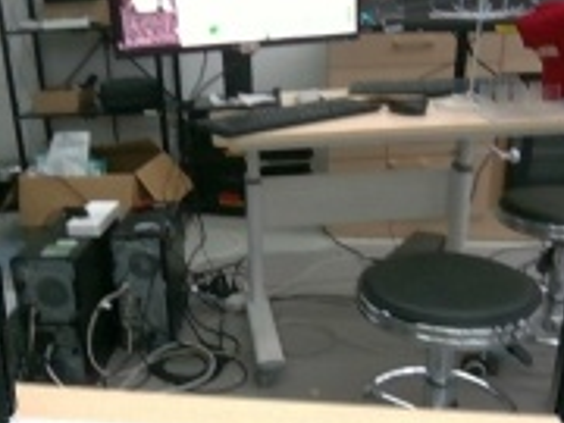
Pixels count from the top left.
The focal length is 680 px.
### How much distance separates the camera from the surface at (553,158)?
2.73 metres

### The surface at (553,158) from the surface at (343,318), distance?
1.16 metres

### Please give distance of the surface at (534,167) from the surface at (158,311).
1.62 metres

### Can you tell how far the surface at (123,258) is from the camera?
1.81 metres

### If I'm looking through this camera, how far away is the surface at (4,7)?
3.23 metres

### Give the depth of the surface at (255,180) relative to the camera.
1.92 metres

